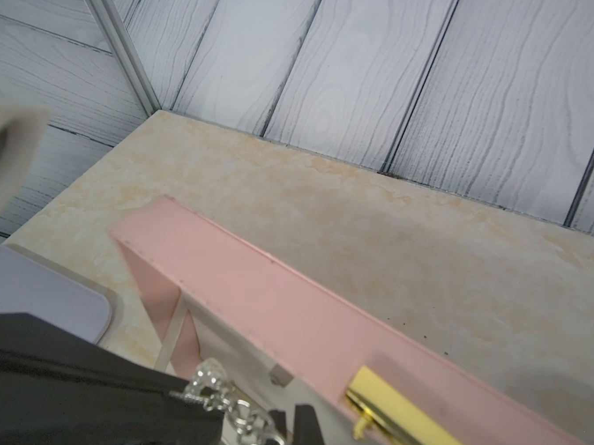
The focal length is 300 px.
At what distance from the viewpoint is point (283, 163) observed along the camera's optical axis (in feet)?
1.555

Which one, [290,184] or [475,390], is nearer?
[475,390]

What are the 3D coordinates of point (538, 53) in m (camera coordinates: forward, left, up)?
(0.305, -0.229, 0.148)

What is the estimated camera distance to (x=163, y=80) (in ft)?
1.870

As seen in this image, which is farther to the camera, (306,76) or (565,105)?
(306,76)

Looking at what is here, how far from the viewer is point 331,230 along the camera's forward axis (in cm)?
39.3

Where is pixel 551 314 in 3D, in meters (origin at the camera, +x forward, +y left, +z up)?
(0.312, -0.260, -0.089)

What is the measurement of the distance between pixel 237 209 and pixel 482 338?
32.8 centimetres

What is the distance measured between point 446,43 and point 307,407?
14.53 inches

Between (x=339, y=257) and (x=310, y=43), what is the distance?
0.260 m

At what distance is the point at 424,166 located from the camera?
414 mm

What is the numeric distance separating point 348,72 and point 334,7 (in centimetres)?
6.6

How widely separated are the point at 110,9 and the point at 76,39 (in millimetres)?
75

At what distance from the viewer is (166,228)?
112 mm

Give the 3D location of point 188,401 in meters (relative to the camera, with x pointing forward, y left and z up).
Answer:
(0.091, 0.035, -0.054)

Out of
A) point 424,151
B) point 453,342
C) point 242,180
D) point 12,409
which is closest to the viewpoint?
point 12,409

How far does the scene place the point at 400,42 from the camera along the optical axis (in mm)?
352

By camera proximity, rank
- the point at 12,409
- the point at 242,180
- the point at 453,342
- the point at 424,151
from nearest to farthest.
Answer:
the point at 12,409 → the point at 453,342 → the point at 424,151 → the point at 242,180

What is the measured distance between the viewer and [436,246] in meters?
0.368

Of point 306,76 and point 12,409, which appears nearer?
point 12,409

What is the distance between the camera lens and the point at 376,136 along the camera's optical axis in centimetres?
42.3

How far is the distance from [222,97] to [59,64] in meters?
0.270

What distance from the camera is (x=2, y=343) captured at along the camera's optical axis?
74 mm
